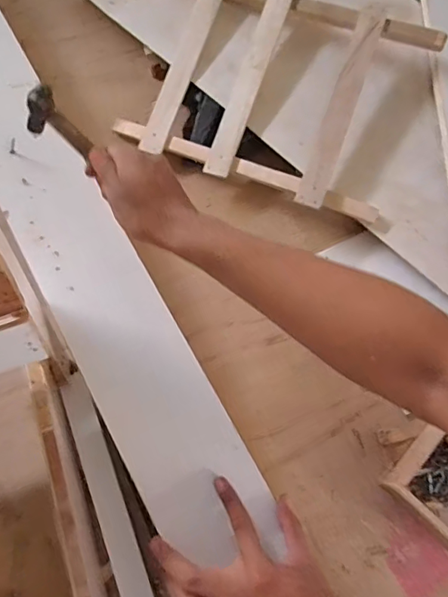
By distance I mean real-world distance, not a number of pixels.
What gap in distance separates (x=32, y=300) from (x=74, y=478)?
19.5cm

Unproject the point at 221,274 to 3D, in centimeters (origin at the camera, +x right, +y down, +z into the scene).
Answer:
(-0.3, -2.3, 41.7)

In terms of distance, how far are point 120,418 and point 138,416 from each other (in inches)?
0.73

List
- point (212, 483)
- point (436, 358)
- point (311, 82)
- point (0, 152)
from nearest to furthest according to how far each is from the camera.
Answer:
point (436, 358), point (212, 483), point (0, 152), point (311, 82)

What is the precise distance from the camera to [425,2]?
655 millimetres

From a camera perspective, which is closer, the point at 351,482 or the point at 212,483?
the point at 212,483

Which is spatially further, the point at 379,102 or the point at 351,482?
the point at 379,102

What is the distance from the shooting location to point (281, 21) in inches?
24.22

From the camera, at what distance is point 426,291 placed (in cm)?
59.8

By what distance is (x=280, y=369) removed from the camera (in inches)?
23.13

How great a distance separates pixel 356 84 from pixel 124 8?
14.30 inches

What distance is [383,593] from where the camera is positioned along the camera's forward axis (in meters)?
0.523

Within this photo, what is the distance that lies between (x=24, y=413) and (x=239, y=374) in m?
0.260

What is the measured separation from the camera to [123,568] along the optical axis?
0.489 meters

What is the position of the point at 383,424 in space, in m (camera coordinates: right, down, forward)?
(0.184, 0.145, 0.563)

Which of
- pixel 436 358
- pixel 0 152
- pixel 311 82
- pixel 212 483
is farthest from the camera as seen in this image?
pixel 311 82

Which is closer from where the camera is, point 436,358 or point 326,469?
point 436,358

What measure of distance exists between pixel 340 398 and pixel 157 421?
0.221m

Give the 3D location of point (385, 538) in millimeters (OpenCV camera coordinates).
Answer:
(174, 260, 538)

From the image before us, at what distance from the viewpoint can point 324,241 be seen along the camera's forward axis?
0.616 meters

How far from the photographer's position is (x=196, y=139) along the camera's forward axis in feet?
2.048

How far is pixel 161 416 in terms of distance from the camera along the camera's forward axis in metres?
0.507

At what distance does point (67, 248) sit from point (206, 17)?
1.284 feet
